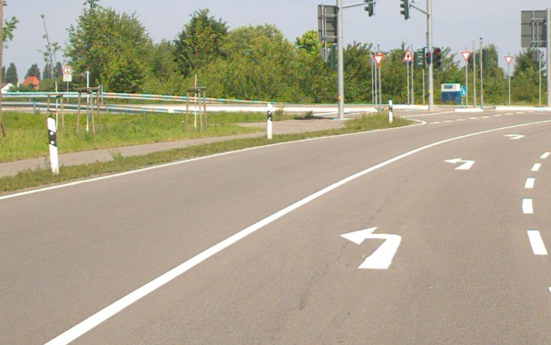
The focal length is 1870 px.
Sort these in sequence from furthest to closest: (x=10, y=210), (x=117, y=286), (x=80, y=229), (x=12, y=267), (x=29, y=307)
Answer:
(x=10, y=210) > (x=80, y=229) > (x=12, y=267) > (x=117, y=286) > (x=29, y=307)

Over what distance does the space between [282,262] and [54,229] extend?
4.12 meters

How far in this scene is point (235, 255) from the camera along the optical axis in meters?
17.2

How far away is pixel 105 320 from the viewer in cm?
1218

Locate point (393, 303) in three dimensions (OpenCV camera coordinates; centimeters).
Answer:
(84, 92, 1335)

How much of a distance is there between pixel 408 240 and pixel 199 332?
24.4ft

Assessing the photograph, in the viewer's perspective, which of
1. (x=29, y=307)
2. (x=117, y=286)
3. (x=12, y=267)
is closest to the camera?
(x=29, y=307)

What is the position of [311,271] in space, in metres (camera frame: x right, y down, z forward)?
(0.30, 0.82, 15.63)

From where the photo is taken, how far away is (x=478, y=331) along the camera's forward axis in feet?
39.0

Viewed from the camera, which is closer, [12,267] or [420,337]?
[420,337]

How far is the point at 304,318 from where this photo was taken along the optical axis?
12.5 meters

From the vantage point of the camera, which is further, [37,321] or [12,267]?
[12,267]

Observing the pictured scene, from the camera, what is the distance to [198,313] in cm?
1279

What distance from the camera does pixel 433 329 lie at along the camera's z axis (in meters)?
11.9

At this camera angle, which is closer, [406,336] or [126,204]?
[406,336]

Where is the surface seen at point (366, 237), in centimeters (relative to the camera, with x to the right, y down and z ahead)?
(93, 67, 1934)

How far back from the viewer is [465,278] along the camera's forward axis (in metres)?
15.3

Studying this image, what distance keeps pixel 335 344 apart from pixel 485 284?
391 cm

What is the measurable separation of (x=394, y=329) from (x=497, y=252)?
574 centimetres

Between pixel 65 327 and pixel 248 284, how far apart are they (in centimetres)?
294

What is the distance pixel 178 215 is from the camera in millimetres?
22076

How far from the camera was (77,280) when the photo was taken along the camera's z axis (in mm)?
14758

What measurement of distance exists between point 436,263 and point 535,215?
659 cm
